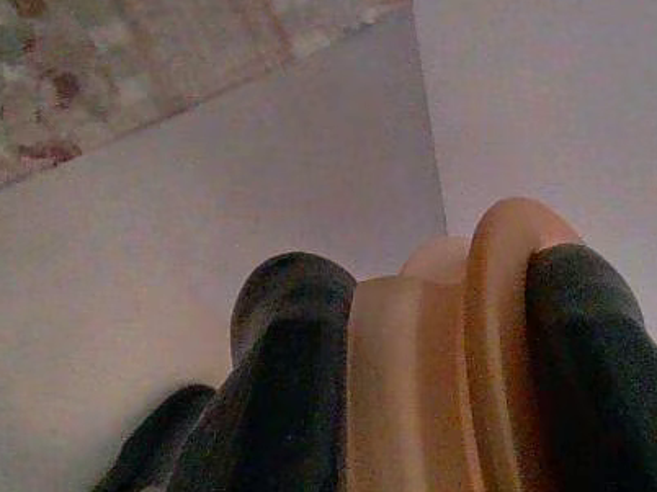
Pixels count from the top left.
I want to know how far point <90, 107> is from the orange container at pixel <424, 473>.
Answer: 23.2 in.
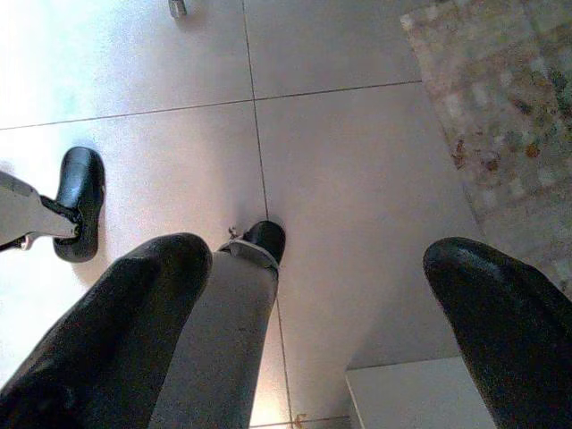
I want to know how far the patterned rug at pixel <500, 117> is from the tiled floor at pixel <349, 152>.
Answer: 10.5 in.
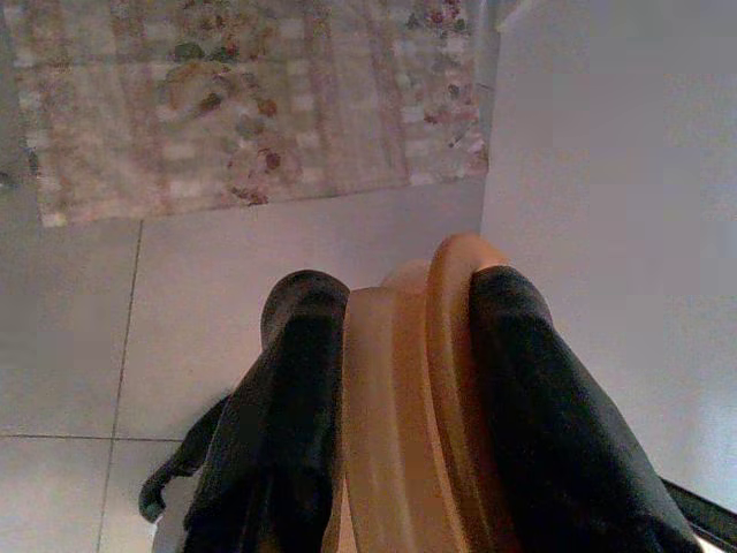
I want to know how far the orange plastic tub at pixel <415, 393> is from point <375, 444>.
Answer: 0.4 in.
